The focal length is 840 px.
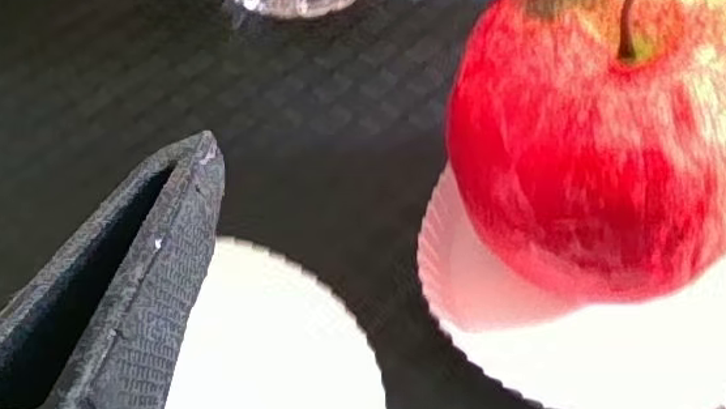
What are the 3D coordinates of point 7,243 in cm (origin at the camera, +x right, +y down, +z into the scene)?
(-10.0, 1.1, 25.3)

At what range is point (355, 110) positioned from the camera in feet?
0.875

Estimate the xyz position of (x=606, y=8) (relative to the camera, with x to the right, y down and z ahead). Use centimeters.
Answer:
(5.3, -4.3, 17.7)

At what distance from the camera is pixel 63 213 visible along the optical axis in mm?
256

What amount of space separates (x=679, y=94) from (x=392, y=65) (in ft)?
0.422

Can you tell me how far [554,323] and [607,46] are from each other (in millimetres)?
70

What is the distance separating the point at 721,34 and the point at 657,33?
1.3 cm

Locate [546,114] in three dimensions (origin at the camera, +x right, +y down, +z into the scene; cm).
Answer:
(3.8, -1.8, 16.9)

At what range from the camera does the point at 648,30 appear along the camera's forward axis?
0.172 m

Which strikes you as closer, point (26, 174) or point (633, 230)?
point (633, 230)

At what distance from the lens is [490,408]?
20.2cm

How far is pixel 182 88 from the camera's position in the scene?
0.926 feet

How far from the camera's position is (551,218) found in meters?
0.175

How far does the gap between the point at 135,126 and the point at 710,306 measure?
0.591ft

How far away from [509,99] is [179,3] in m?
0.172

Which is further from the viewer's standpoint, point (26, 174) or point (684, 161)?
point (26, 174)

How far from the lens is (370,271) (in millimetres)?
230

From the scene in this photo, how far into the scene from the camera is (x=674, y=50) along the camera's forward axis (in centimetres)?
16.7

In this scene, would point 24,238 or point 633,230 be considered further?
point 24,238

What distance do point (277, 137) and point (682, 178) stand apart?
13.6cm

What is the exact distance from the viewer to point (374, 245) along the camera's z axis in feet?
0.773
